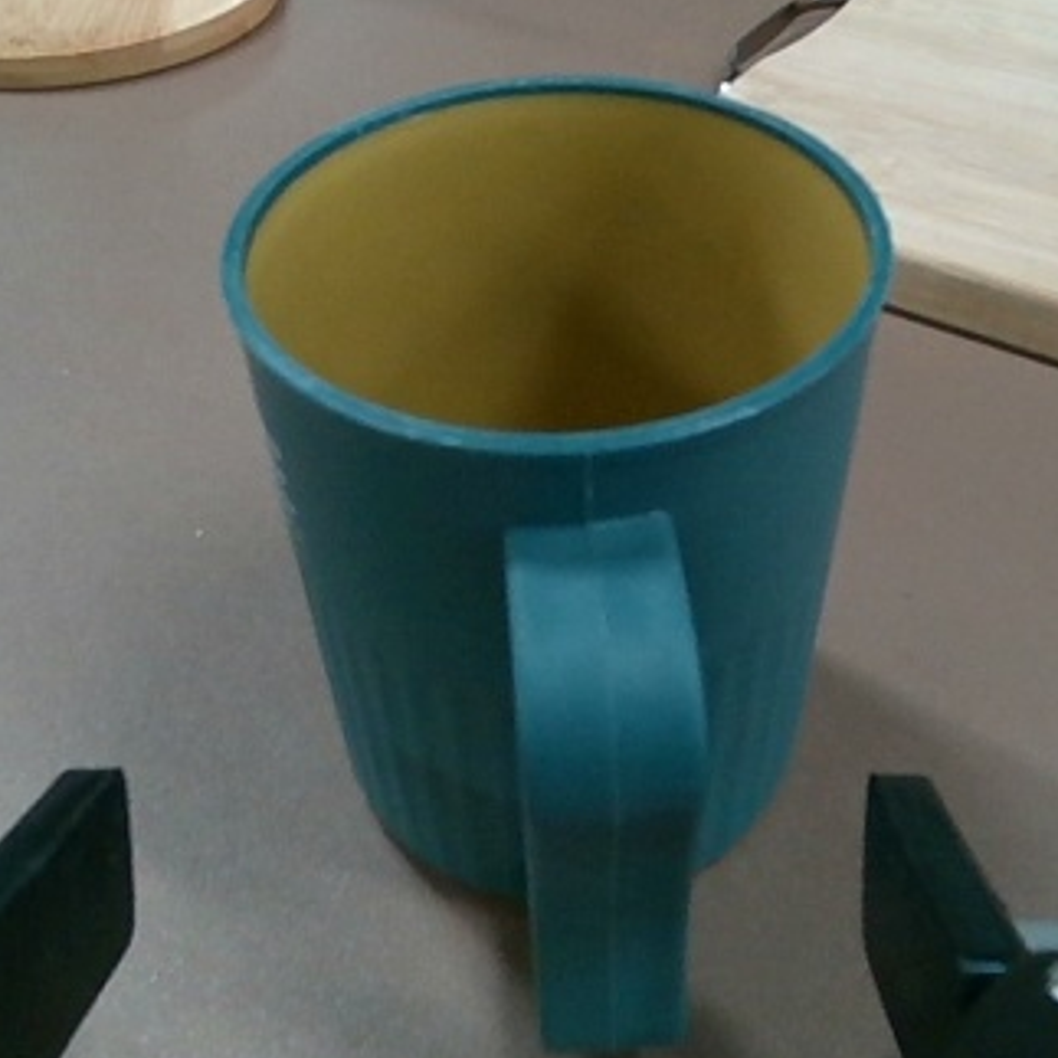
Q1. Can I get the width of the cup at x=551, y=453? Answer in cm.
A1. about 7.1 cm

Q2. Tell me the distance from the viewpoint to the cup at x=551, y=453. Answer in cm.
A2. about 12.7 cm

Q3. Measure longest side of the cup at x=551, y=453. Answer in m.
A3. about 0.119 m

